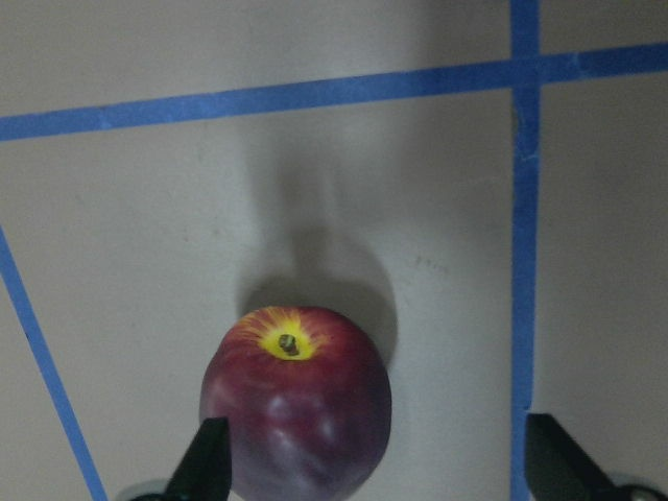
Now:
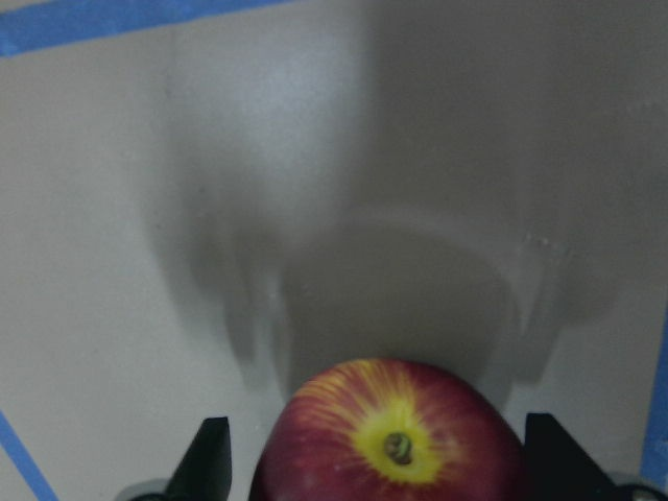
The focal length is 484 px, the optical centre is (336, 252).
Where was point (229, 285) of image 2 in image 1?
[228, 281]
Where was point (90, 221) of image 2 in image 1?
[141, 234]
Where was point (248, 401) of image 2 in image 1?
hidden
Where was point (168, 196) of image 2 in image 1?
[193, 220]
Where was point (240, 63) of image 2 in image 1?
[244, 142]
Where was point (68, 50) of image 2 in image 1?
[141, 130]
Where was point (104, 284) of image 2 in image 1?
[145, 277]
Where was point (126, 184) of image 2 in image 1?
[167, 211]
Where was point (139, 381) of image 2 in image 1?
[160, 349]
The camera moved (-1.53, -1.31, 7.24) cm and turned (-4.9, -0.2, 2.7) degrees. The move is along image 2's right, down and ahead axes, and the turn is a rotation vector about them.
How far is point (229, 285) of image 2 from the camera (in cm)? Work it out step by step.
In image 1: (228, 281)
Lens distortion: small
Without the rotation = (228, 281) rotated by (4.9, 0.2, -2.7) degrees = (230, 245)
Disparity in y = 245 - 285 = -40 px
Pixels from centre = 245 - 252 = -7 px
Depth = (focal length * move down - pixels from centre * move ahead) / disparity = (484 * (-1.31) - (-7) * 7.24) / (-40) = (-634.04 - (-50.68)) / (-40) = -583.36 / (-40) = 14.6 cm
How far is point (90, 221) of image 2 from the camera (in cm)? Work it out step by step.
In image 1: (141, 234)
Lens distortion: small
Without the rotation = (141, 234) rotated by (4.9, 0.2, -2.7) degrees = (140, 202)
Disparity in x = 140 - 90 = 50 px
Pixels from centre = 140 - 336 = -196 px
Depth = (focal length * move right - pixels from centre * move ahead) / disparity = (484 * (-1.53) - (-196) * 7.24) / 50 = (-740.52 - (-1419.04)) / 50 = 678.52 / 50 = 13.6 cm
